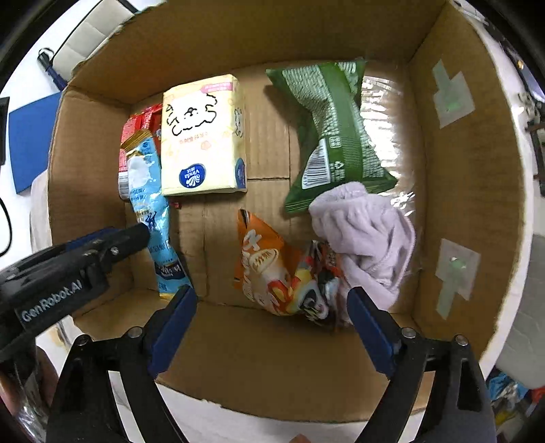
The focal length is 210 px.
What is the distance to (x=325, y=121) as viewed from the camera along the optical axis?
107mm

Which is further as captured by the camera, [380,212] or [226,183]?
[226,183]

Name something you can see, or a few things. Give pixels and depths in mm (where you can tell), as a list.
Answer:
- yellow tissue pack (202, 136): 131 mm
- green bag (334, 133): 105 mm
- orange snack bag (268, 269): 134 mm
- lilac cloth (368, 234): 104 mm
- cardboard box (469, 190)
- blue pouch (149, 204): 148 mm

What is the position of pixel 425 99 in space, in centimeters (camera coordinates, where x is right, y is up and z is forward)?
(12.5, 10.6, 10.9)

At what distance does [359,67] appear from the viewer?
4.29 inches

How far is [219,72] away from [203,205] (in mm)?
138

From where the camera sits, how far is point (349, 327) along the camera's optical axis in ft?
0.486

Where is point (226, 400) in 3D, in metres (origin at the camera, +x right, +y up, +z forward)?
(-0.025, -0.095, 0.087)

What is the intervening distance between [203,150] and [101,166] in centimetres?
14.6

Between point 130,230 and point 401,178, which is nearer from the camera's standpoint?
point 130,230

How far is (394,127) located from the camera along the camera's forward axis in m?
0.138

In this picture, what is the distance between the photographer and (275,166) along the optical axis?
0.169 meters

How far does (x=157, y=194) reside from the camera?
0.487ft

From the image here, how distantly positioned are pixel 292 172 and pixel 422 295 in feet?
0.498

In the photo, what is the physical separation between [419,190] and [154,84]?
27.8cm

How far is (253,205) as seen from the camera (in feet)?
0.581

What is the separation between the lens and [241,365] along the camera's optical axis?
0.381ft

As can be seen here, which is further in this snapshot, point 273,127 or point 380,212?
point 273,127
